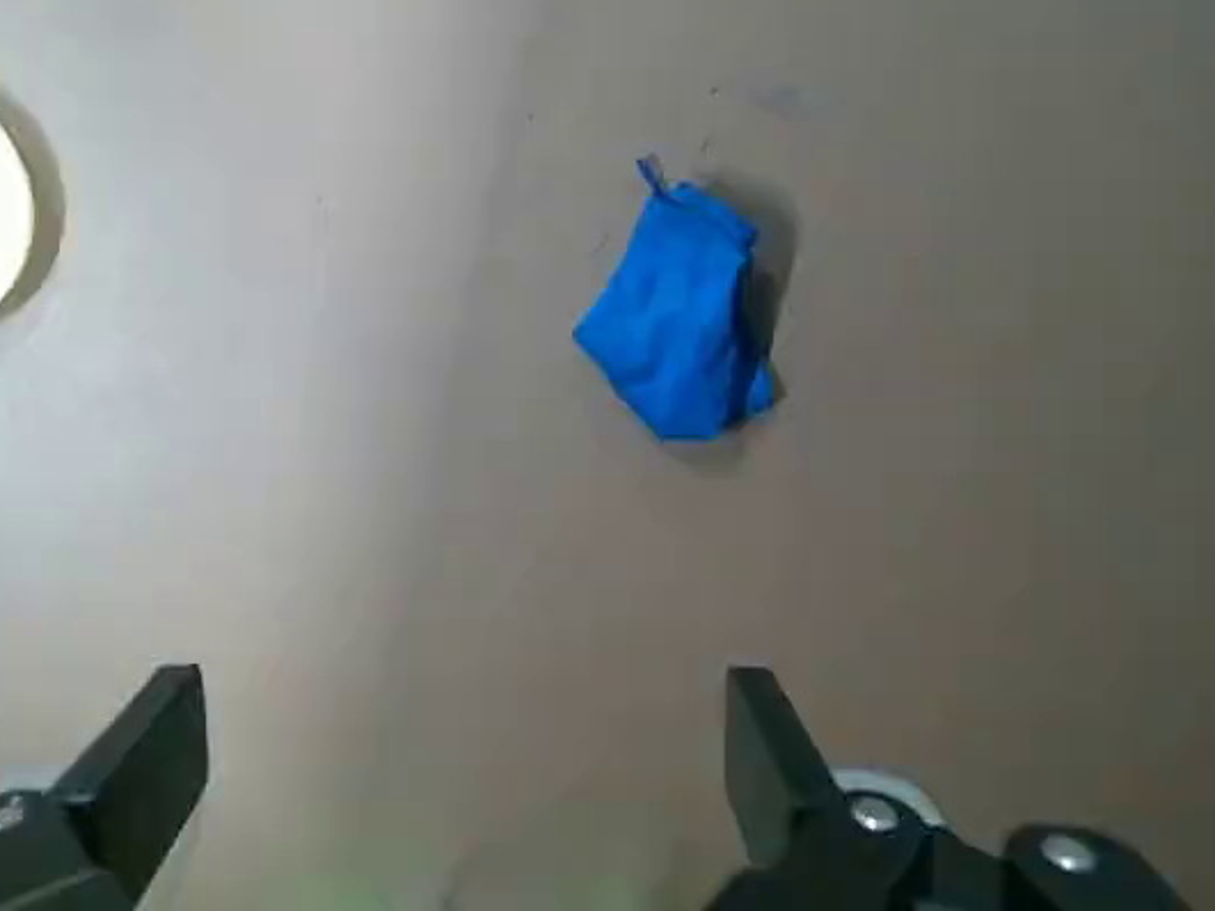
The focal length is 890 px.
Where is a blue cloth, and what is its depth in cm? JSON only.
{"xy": [666, 333], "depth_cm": 58.2}
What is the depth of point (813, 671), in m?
0.633
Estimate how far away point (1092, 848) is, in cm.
8.7
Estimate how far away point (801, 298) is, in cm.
60.0
